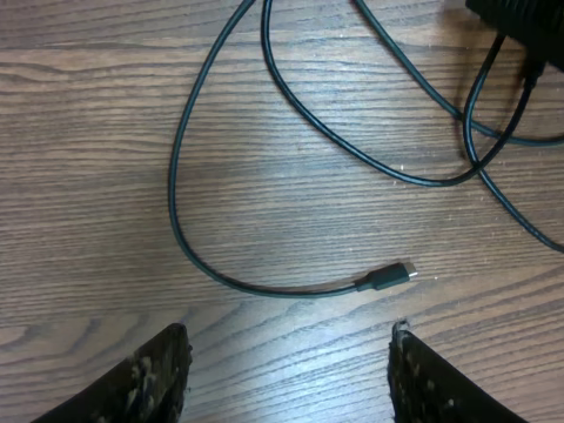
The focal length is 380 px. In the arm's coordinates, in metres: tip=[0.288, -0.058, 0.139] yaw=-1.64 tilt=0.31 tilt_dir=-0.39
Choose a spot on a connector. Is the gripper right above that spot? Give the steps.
Connector: at (396, 274)
Where the gripper would land: (269, 227)
Error right in the picture ≈ 0.084 m
Error up in the picture ≈ -0.032 m
Picture right, in the arm's axes = (cos(yaw), sin(yaw)) = (cos(-1.64), sin(-1.64)) = (-0.069, -0.998)
Picture up, in the arm's axes = (-sin(yaw), cos(yaw)) = (0.998, -0.069)
Move = error right · picture right + error up · picture up = 0.084 · (-0.069, -0.998) + (-0.032) · (0.998, -0.069) = (-0.038, -0.082) m
Goal = tip + move = (0.288, -0.058) + (-0.038, -0.082) = (0.250, -0.140) m
Length of the move = √((-0.038)² + (-0.082)²) = 0.090 m
Lined up (within 0.02 m)? 0.090 ≥ 0.02, so no
